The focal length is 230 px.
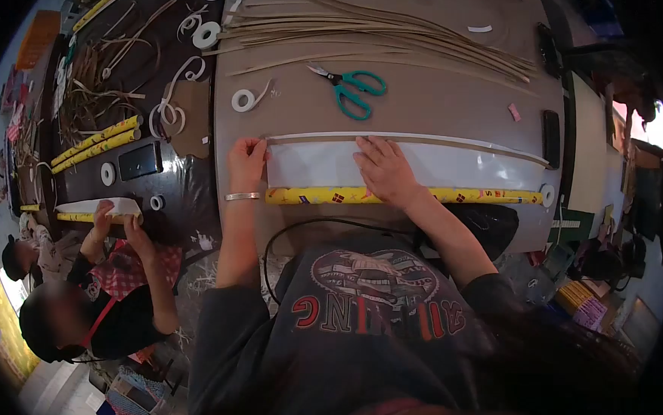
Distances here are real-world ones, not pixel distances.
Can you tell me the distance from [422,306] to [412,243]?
0.858ft

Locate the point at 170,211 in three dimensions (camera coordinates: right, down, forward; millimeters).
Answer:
(-401, 8, 477)

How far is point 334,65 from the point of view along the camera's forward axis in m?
0.388

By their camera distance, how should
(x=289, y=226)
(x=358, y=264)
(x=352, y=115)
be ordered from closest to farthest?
(x=358, y=264) → (x=352, y=115) → (x=289, y=226)

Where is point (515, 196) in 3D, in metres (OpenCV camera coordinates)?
(0.453, -0.030, 0.436)

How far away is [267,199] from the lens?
0.441 m

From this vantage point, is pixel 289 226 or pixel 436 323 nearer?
pixel 436 323

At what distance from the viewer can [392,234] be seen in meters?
0.467

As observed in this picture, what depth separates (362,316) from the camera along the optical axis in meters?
0.210

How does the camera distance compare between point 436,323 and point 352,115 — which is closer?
point 436,323

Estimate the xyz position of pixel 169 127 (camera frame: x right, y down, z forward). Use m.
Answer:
(-0.369, -0.188, 0.416)

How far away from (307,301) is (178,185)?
43.4 cm

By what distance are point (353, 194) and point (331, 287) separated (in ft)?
0.768

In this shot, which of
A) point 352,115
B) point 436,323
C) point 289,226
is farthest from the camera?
point 289,226

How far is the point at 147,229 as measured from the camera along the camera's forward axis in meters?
0.594

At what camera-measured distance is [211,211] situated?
1.577 feet

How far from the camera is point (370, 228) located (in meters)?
0.466

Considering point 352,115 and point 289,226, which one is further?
point 289,226

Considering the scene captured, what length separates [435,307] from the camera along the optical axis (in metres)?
0.210

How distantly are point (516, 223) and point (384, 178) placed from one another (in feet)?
1.249

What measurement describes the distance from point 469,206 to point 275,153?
1.397 ft

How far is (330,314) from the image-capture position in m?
0.207

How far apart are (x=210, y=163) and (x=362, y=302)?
0.418 m
